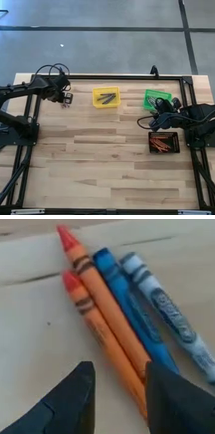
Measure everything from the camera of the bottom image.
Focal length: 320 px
the depth at the spot at pixel <32, 393>, in cm? -> Somewhere near 15.1 centimetres.
What is the Euclidean distance between the spot at pixel <103, 414> and the spot at pixel <121, 262>, in cm? -> 7.1 centimetres or so.
The spot at pixel <142, 305> is less than 9 centimetres from camera, true? True or false? -> false
The spot at pixel <157, 257> to the spot at pixel <190, 334>, how far, in cm? -> Close to 3.7 centimetres.
From this vantage point, how far off is the spot at pixel <121, 262>, in cm? -> I'd estimate 14.3 centimetres.
distance from camera to the spot at pixel <190, 334>, in cm? -> The camera is 14.2 centimetres from the spot at pixel <190, 334>.
